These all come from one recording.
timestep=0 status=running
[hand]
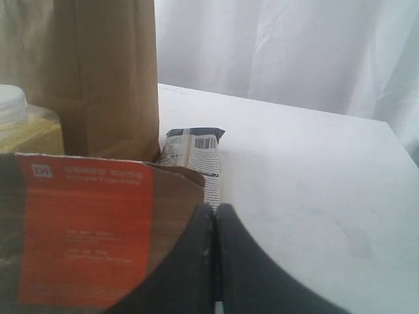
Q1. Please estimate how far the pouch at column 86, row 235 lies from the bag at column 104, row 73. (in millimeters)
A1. 204 mm

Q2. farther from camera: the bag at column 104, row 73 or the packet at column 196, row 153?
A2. the packet

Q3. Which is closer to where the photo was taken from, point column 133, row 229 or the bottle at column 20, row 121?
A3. point column 133, row 229

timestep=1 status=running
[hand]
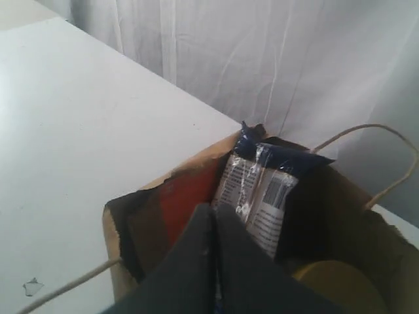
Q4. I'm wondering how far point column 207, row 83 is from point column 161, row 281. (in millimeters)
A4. 815 mm

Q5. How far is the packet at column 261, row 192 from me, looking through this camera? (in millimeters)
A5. 284 mm

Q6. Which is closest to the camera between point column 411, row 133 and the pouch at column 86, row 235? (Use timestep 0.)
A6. the pouch at column 86, row 235

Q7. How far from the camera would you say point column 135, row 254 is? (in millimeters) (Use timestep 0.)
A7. 171 mm

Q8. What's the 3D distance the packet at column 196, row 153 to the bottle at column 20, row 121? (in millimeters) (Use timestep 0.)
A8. 232 mm

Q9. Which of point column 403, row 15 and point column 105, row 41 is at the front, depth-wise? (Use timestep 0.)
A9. point column 105, row 41

